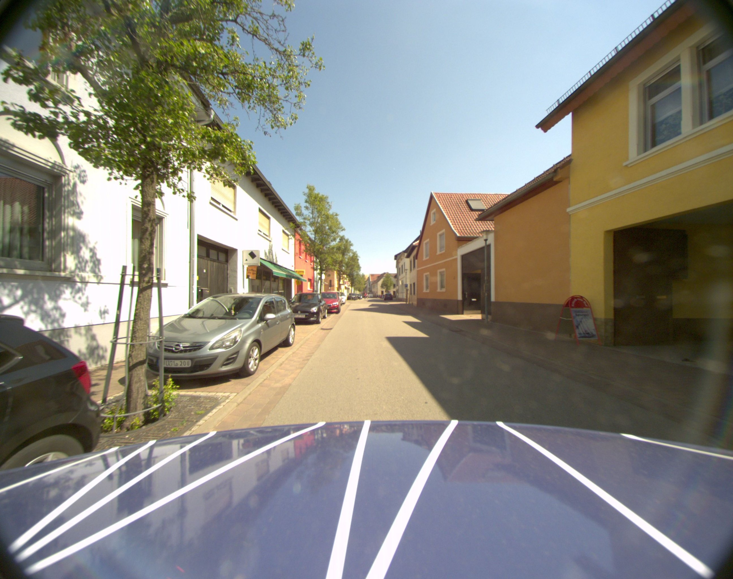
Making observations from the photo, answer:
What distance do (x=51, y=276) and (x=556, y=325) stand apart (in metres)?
12.7

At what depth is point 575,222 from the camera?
810 centimetres

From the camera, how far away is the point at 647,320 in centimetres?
732

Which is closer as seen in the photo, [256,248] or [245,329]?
[245,329]

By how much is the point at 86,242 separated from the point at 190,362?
3450mm

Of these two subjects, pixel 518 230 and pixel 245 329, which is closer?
pixel 245 329

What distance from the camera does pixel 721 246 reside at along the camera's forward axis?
311 inches

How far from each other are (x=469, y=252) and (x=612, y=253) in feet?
29.3

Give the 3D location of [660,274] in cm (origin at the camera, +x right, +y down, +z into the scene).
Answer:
(840, -50, 739)

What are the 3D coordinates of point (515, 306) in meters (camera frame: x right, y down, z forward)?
(6.33, 0.59, 11.01)

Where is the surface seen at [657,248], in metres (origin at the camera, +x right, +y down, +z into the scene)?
(8.31, -1.27, 7.39)

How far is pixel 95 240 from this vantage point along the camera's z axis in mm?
5000

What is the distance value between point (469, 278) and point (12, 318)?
59.8 ft

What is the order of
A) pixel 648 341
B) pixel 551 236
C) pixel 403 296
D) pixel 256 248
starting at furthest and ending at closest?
1. pixel 403 296
2. pixel 256 248
3. pixel 551 236
4. pixel 648 341

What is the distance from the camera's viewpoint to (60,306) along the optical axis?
4417 mm

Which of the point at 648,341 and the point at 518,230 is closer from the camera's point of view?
the point at 648,341

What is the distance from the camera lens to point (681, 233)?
751 cm

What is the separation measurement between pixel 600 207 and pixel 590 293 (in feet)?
8.02

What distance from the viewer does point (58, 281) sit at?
14.4ft

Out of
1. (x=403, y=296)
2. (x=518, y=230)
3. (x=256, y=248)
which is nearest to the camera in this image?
(x=518, y=230)

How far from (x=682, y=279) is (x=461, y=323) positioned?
293 inches

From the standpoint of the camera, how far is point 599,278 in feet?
24.1

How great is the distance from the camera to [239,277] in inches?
447
